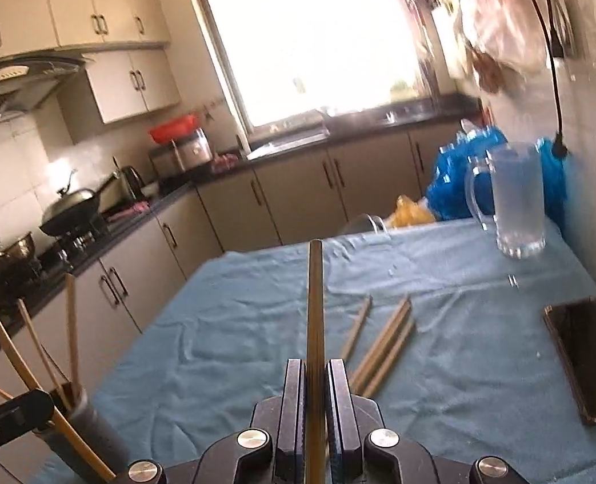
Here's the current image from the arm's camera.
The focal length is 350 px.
Of pixel (x=195, y=411) and pixel (x=587, y=132), which lies nearer to the camera?
Pixel (x=195, y=411).
Which one is deeper in the image, pixel (x=519, y=372) or pixel (x=134, y=185)?
Pixel (x=134, y=185).
Which sits closer to the camera, pixel (x=538, y=207) or pixel (x=230, y=53), in this frame?
Pixel (x=538, y=207).
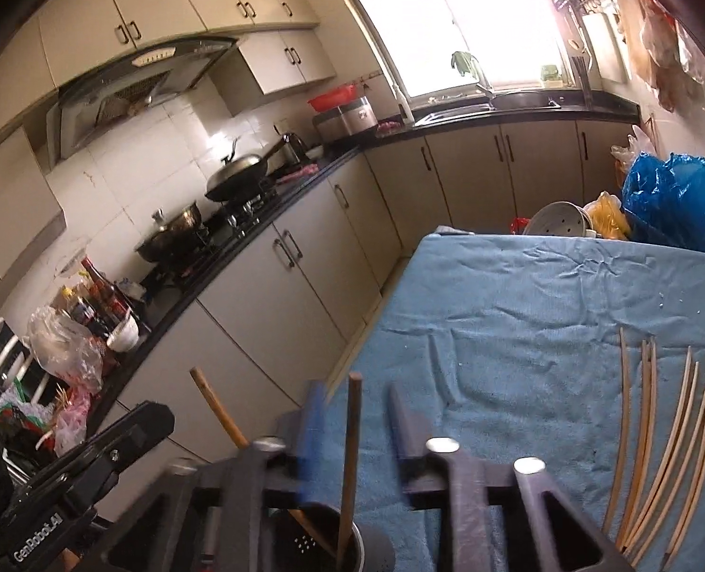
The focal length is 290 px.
Of pixel (x=218, y=482) and pixel (x=517, y=262), which lies nearer to the camera?
Pixel (x=218, y=482).
Which one is deeper in the image, pixel (x=253, y=355) or pixel (x=514, y=458)?
Pixel (x=253, y=355).
Which sits closer to the camera, pixel (x=167, y=106) or pixel (x=245, y=101), in this frame?
Pixel (x=167, y=106).
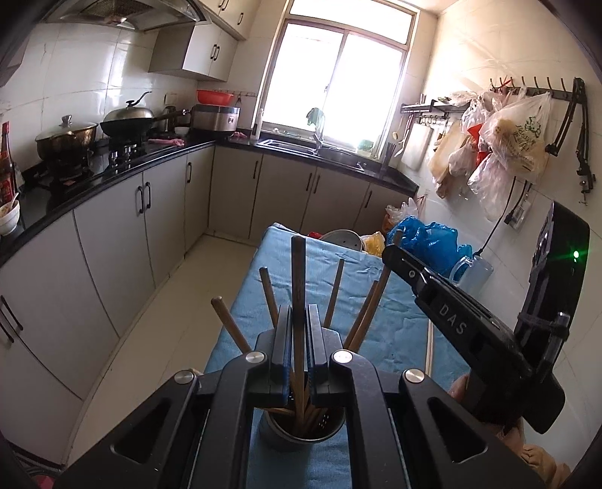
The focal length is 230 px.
Of pixel (x=452, y=145) and pixel (x=218, y=353), which lies nearer to the camera?
Pixel (x=218, y=353).
